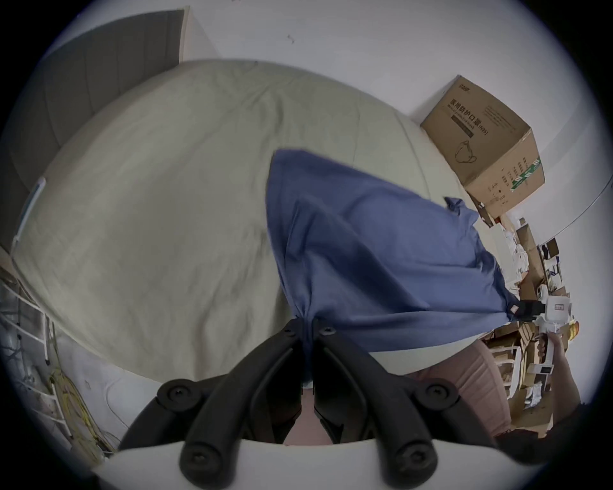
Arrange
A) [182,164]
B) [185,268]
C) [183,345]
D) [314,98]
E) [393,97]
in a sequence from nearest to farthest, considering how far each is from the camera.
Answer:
[183,345] < [185,268] < [182,164] < [314,98] < [393,97]

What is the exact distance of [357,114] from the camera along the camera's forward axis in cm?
47.0

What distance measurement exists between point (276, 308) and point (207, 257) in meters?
0.089

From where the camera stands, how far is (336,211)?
23.5 cm

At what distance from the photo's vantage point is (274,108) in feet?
1.094

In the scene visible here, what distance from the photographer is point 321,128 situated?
0.342m

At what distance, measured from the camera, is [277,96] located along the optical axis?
0.374 m

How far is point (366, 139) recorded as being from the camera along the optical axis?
0.387 m

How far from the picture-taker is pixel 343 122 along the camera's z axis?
39.7 centimetres

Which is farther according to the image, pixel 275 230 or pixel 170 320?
pixel 275 230

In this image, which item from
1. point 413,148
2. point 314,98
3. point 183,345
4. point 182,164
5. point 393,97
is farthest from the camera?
point 393,97

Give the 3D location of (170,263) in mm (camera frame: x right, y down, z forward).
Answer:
(-142, 18, 154)

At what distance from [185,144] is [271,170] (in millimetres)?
157

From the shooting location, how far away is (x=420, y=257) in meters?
0.260

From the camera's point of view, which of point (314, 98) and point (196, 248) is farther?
point (314, 98)

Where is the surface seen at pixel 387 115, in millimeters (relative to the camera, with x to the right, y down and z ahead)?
(361, -586, 623)

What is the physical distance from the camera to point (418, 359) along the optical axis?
0.199m

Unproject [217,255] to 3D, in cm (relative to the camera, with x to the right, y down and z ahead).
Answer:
(-9.3, 1.0, 17.4)

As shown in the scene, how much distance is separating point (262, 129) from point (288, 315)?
312 mm

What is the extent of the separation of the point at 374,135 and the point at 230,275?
19.65 inches

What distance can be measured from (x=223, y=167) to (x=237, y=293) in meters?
0.173

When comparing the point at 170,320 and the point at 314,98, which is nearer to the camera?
the point at 170,320

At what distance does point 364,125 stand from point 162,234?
54.5cm
